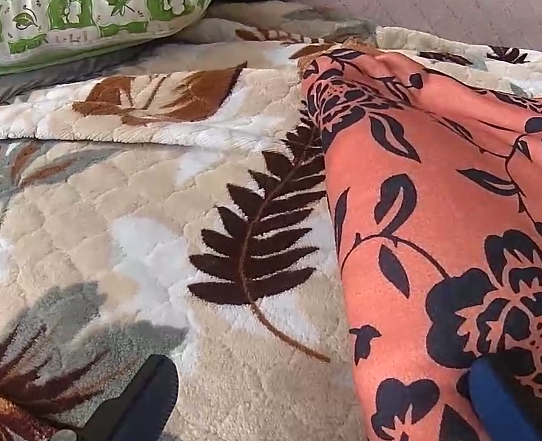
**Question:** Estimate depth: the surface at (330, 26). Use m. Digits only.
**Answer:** 0.398

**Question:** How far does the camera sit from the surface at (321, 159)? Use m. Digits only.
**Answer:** 0.246

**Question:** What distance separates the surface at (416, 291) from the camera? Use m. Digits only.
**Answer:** 0.117

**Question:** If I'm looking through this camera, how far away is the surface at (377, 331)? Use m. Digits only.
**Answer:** 0.119

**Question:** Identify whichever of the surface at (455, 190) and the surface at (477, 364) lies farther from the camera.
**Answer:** surface at (455, 190)

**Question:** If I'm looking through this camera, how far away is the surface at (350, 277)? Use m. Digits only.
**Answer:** 0.139

